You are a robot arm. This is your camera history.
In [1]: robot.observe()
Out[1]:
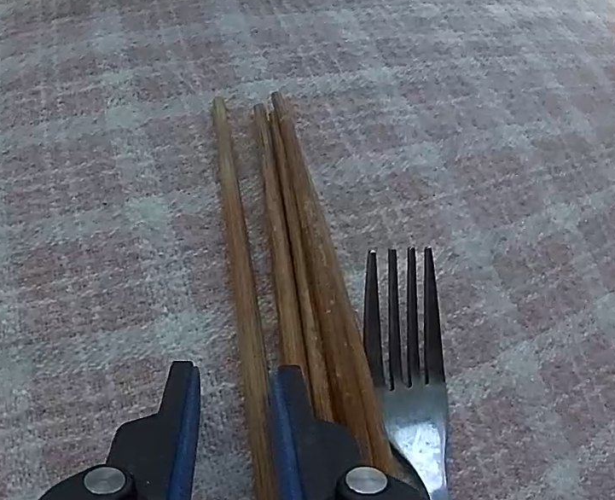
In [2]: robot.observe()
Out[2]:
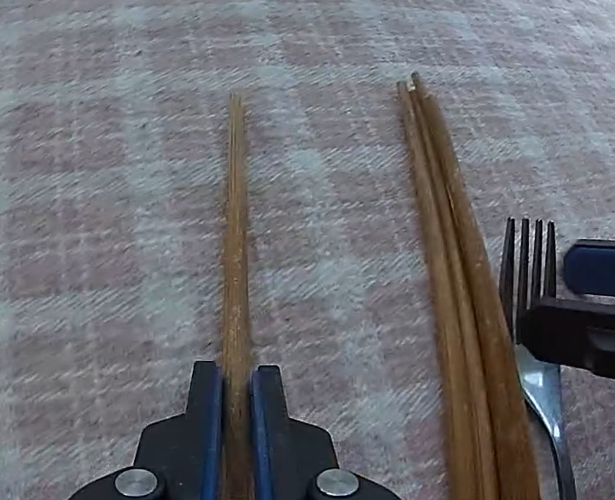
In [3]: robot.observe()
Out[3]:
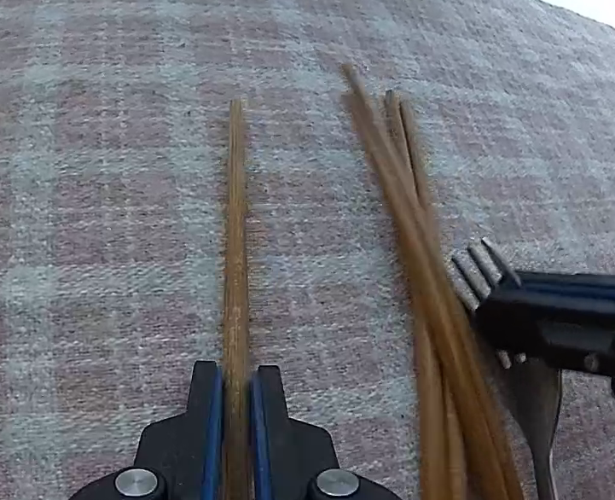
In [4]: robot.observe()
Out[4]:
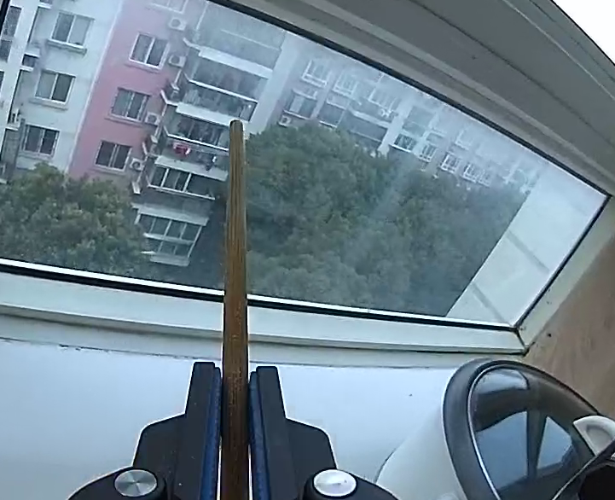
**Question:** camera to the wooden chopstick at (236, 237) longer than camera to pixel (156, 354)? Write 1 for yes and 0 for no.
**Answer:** 0

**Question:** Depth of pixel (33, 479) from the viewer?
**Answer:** It's 30.4 cm away.

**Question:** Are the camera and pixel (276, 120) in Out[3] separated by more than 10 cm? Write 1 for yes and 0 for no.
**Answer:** 1

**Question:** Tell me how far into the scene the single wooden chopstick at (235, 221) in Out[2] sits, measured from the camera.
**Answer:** It's 14.6 cm away.

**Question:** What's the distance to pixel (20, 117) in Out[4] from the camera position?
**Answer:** Looks like 35.5 cm.

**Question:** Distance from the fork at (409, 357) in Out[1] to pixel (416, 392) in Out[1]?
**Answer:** Best guess: 1.0 cm.

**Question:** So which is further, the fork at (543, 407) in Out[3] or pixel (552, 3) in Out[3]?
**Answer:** Pixel (552, 3) in Out[3] is more distant.

